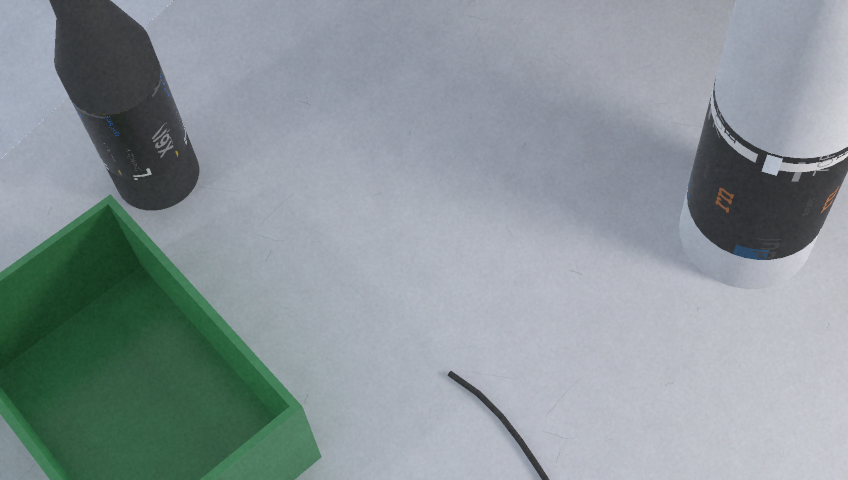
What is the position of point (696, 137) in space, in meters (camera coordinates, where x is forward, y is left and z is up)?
(0.852, -0.193, 0.072)

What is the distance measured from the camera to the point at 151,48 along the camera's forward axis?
743 mm

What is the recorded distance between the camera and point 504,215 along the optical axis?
0.829 m

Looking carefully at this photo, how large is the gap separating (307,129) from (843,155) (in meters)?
0.380

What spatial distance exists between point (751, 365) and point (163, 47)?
490 millimetres

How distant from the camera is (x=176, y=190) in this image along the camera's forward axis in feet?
2.744

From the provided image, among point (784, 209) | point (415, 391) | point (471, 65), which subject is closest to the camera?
point (784, 209)

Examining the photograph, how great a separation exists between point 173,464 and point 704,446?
1.076ft

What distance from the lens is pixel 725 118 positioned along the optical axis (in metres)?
0.670

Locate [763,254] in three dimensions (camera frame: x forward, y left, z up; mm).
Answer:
(750, -211, -9)

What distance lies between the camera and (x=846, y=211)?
2.677 feet

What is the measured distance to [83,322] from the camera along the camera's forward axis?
0.802m

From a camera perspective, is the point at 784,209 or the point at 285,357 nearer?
the point at 784,209

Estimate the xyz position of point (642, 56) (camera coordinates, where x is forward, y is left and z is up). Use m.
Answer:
(0.890, -0.161, 0.135)

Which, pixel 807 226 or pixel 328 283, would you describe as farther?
pixel 328 283

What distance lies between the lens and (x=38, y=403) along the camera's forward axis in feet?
2.542

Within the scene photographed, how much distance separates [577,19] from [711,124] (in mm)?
243

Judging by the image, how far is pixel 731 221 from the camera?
0.731 meters

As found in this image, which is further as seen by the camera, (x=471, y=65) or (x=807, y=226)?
(x=471, y=65)

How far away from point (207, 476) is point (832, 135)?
0.383 metres

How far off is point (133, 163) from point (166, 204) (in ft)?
0.184

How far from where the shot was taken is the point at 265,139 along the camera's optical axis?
2.859ft

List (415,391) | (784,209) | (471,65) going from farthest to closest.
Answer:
(471,65) → (415,391) → (784,209)
